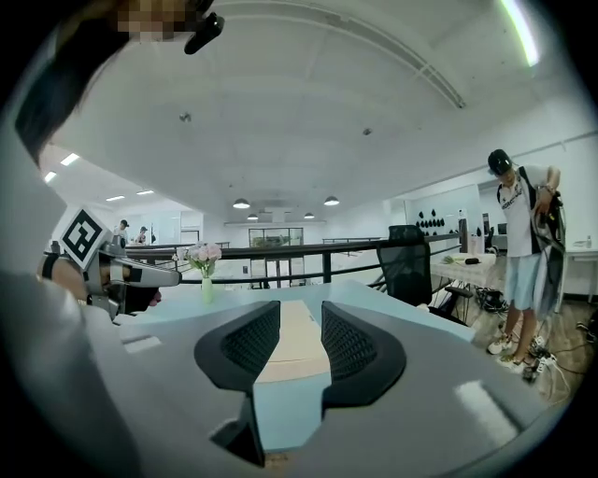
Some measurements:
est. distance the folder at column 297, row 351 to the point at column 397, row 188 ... 4.3 m.
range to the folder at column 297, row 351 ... 0.3 m.
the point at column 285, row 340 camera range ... 0.3 m.
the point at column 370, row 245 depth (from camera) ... 1.1 m.
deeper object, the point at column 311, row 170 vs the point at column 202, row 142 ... The point at column 311, row 170.
